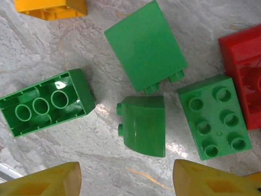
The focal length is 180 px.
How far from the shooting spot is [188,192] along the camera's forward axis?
0.074 meters

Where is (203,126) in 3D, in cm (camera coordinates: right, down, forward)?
(4.6, 1.8, 11.7)

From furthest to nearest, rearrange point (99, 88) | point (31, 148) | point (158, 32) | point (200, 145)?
point (31, 148) > point (99, 88) > point (200, 145) > point (158, 32)

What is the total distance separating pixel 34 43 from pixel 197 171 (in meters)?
0.141

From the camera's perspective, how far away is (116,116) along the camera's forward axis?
144 millimetres

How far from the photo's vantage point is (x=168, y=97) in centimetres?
13.5

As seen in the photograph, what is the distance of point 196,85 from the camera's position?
12.1 cm

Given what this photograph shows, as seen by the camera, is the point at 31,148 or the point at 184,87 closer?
the point at 184,87

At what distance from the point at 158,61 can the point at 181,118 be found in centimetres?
5.6

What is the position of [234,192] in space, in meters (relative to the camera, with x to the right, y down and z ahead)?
(0.038, 0.035, 0.068)

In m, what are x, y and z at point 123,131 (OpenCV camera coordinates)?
(-0.005, 0.024, 0.132)

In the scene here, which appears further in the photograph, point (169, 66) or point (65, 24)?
point (65, 24)

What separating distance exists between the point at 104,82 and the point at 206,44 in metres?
0.075

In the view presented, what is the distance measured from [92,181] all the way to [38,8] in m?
0.140

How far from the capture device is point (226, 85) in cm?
10.9

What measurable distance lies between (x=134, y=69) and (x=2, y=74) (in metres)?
0.120

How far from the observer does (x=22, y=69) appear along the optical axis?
0.146 meters

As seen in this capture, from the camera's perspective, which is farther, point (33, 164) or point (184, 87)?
point (33, 164)

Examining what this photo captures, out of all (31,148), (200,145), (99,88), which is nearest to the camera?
(200,145)

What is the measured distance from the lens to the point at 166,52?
0.318ft

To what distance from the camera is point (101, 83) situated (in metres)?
0.139

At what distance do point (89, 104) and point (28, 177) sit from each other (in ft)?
0.216

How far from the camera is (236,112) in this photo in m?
0.111
